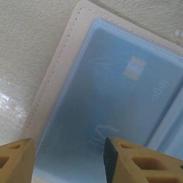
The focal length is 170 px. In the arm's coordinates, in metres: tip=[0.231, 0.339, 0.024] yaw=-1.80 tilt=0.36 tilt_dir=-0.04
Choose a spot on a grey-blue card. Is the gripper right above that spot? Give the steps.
Grey-blue card: pixel (127, 98)
Spot straight below the gripper: (71, 141)
Gap right in the image ≈ 0.030 m
Gap up in the image ≈ 0.025 m
Image right, in the arm's axes = (cos(yaw), sin(yaw)) = (cos(-1.80), sin(-1.80)) = (-0.227, -0.974)
Image up, in the arm's axes = (-sin(yaw), cos(yaw)) = (0.974, -0.227)
Move = gap right × image right + gap up × image up = 0.030 × (-0.227, -0.974) + 0.025 × (0.974, -0.227) = (0.018, -0.035) m
New position = tip + move = (0.231, 0.339) + (0.018, -0.035) = (0.249, 0.304) m
Length of the move = √(0.018² + (-0.035)²) = 0.039 m
Lined up (within 0.02 m)? 0.039 ≥ 0.02, so no
